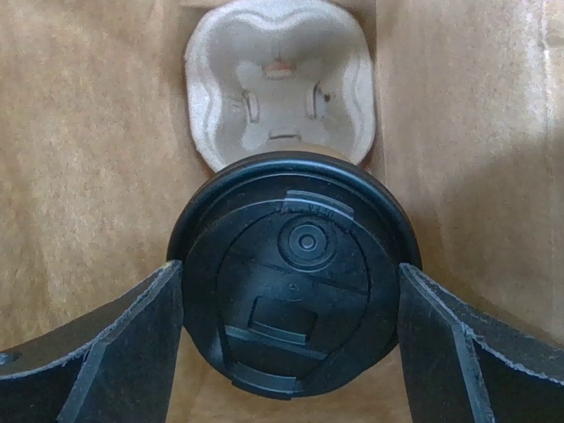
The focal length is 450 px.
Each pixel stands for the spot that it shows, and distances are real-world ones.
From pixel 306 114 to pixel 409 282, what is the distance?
0.429 feet

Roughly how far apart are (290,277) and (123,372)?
0.199 feet

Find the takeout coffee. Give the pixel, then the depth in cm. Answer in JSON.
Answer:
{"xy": [293, 277], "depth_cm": 14.0}

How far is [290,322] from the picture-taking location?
14.6 cm

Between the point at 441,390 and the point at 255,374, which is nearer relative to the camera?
the point at 441,390

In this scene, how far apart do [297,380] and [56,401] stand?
99mm

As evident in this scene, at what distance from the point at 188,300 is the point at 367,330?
0.059 metres

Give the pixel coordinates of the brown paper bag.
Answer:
(34, 173)

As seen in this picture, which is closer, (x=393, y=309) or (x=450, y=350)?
(x=450, y=350)

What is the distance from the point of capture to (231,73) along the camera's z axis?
236 mm

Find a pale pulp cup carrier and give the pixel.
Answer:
(280,80)

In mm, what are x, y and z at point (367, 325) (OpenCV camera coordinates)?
(27, 36, 141)

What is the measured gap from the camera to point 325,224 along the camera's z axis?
0.133m

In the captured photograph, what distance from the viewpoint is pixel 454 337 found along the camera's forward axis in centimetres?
9.2

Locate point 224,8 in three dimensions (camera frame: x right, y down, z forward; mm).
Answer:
(-28, -101, 225)

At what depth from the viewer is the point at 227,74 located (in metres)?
0.236

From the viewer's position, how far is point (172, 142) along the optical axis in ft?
0.810

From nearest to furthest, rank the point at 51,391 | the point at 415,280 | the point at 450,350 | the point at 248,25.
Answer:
the point at 51,391 → the point at 450,350 → the point at 415,280 → the point at 248,25

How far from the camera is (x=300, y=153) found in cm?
14.1

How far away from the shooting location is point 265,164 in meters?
0.139
